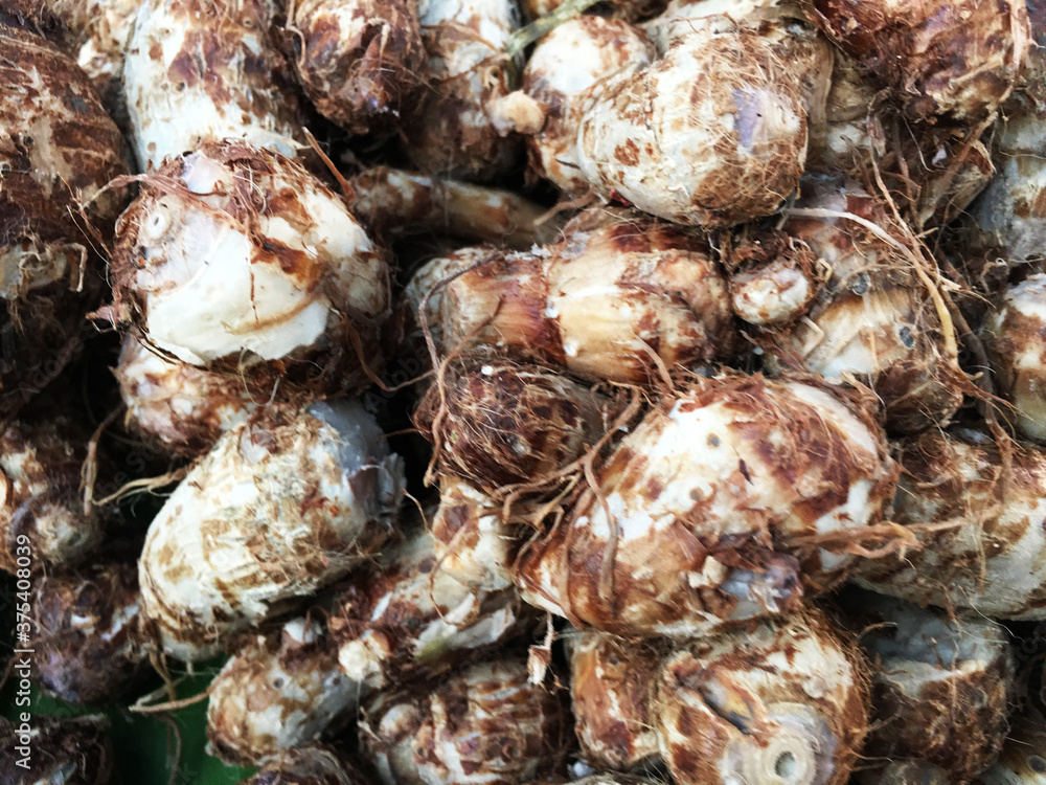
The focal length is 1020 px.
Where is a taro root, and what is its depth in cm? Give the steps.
Location: (715, 509)
Edge pixels: (527, 600), (882, 433)
Apparent size = sqrt((882 - 527)**2 + (600 - 433)**2) = 392 px
Physical size ~ 9.0 cm
Depth = focal length * physical size / apparent size = 1020 * 9.0 / 392 = 23.4 cm
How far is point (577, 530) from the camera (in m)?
0.244
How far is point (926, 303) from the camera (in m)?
0.259
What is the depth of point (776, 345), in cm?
26.0
